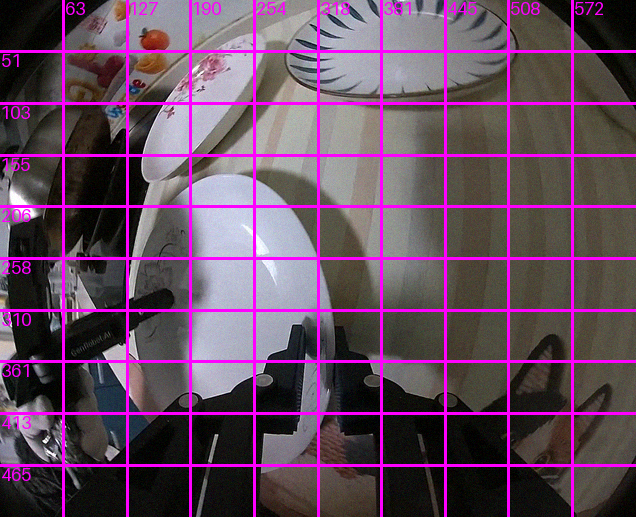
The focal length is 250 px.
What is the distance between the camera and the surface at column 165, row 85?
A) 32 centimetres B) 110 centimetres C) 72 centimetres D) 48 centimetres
A) 32 centimetres
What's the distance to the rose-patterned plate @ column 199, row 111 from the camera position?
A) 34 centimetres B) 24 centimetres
B) 24 centimetres
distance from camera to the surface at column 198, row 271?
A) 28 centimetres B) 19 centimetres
B) 19 centimetres
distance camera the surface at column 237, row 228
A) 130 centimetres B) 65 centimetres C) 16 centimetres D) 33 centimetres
C) 16 centimetres
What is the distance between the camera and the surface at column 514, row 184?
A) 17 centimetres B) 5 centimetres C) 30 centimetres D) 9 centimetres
D) 9 centimetres
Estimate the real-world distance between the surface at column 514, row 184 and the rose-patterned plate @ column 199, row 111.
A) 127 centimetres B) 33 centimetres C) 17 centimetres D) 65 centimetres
B) 33 centimetres
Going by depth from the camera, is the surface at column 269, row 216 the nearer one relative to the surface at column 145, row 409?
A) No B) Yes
B) Yes
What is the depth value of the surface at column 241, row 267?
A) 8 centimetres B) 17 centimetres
B) 17 centimetres
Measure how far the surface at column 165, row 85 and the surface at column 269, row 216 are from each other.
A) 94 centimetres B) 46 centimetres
B) 46 centimetres
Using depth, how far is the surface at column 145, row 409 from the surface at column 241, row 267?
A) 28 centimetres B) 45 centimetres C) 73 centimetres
A) 28 centimetres
